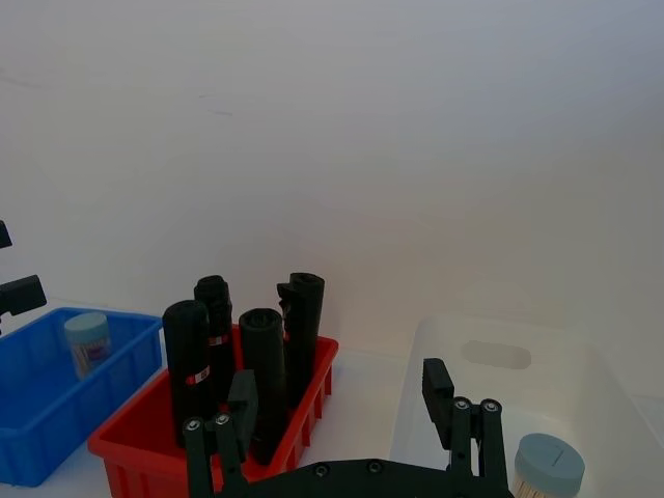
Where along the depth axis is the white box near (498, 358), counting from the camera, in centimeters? Roughly 50.6 cm.
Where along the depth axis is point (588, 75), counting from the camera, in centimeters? Roughly 44.7 cm.
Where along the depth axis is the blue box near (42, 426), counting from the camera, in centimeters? Roughly 39.8 cm.
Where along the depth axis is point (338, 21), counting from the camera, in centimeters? Roughly 50.5 cm.
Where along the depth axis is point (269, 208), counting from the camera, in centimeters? Roughly 61.8 cm.
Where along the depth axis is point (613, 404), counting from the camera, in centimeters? Roughly 39.2 cm.
